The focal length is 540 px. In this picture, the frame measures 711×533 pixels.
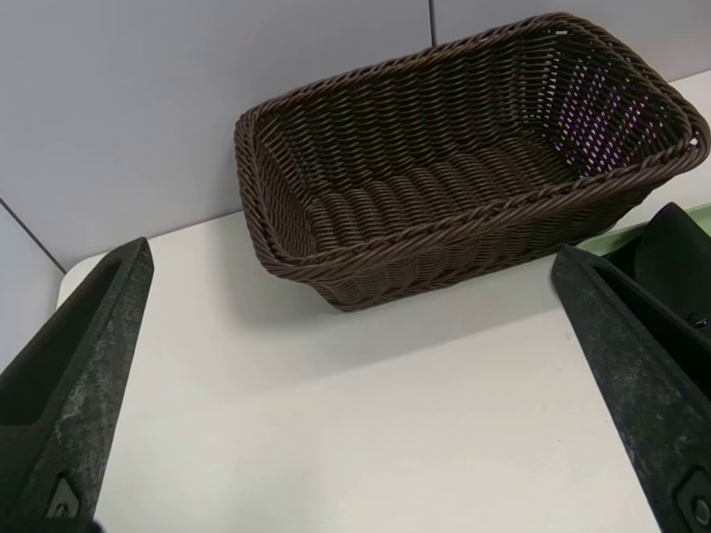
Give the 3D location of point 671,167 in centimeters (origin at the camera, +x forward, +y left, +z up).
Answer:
(33.8, -18.7, 5.9)

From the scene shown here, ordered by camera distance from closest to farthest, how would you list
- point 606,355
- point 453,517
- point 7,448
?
point 7,448
point 606,355
point 453,517

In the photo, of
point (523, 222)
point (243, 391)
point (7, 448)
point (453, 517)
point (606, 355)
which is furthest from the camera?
point (243, 391)

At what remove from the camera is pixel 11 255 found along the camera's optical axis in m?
0.46

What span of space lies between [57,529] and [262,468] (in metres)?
0.33

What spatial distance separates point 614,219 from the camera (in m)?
0.41

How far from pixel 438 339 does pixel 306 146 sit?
20.4 centimetres

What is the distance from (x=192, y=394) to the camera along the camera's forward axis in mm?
406

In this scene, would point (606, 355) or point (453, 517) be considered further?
point (453, 517)

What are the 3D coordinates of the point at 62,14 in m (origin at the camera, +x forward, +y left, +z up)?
(0.368, 0.209, 0.180)

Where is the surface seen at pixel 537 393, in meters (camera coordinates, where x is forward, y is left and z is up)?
(0.362, -0.118, -0.083)

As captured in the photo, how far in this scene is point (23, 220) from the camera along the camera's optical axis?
48.3 centimetres

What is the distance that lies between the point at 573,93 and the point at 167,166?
0.35 metres

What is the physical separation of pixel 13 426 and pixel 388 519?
0.993ft

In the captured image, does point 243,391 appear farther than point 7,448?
Yes

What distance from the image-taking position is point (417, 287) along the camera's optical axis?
0.42 meters

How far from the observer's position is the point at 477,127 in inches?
19.72

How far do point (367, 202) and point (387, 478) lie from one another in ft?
0.80

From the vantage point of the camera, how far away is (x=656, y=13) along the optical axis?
1.588 ft

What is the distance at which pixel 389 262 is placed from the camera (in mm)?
342

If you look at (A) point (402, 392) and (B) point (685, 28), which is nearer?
(A) point (402, 392)

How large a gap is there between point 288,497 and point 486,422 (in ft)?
0.45

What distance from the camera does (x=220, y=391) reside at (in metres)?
0.40
